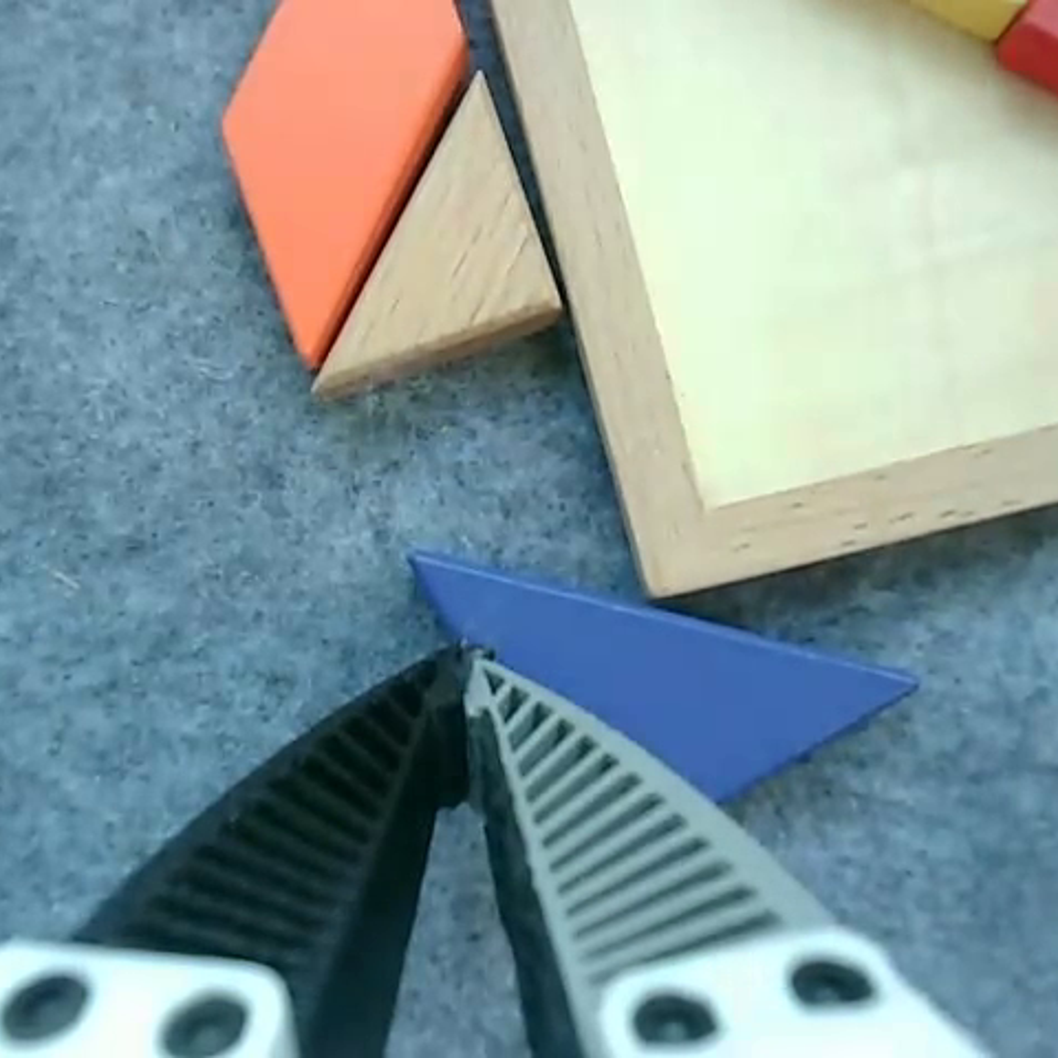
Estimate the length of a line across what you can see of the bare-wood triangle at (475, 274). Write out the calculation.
Actual span: about 2.4 cm
Opposite edges: (392, 230), (558, 318)
Apparent span = sqrt((558 - 392)^2 + (318 - 230)^2) = 188 px
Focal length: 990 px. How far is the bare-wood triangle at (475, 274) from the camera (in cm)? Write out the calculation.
Depth = focal length * actual span / apparent span = 990 * 2.4 / 188 = 12.6 cm
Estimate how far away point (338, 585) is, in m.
0.133
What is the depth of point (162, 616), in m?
0.134
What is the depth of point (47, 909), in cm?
13.2
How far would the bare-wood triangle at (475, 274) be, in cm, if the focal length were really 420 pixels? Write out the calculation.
Depth = focal length * actual span / apparent span = 420 * 2.4 / 188 = 5.4 cm
